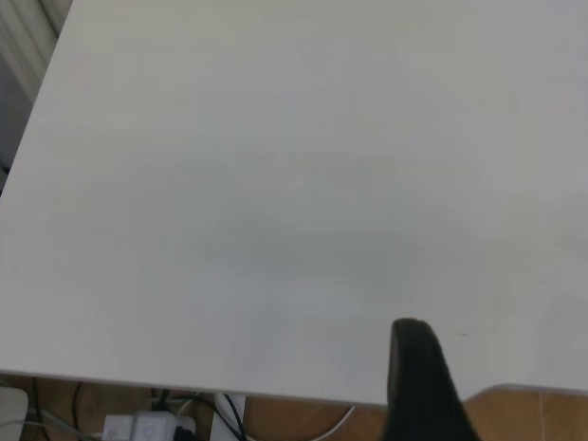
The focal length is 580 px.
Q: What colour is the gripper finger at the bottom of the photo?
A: Black
Q: In this picture, how far from the camera is the spot at [468, 228] (centimetres)? Roughly is fine.
A: roughly 52cm
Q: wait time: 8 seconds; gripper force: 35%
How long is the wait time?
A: The wait time is 8 seconds.
Q: Under 70cm from the camera, the spot at pixel [144, 429]? Reply YES or NO.
A: NO
Q: Find the distance between the spot at [447, 274] and the camera. Answer in centimetres. Roughly is fine.
A: roughly 50cm
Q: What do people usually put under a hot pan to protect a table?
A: A trivet or heat-proof mat
Q: Looking at this photo, what's the depth of the spot at [346, 97] (centimetres)? Roughly is fine.
A: roughly 59cm
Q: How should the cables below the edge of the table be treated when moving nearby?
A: Avoid snagging or pulling them
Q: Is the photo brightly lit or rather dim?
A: Rather dim
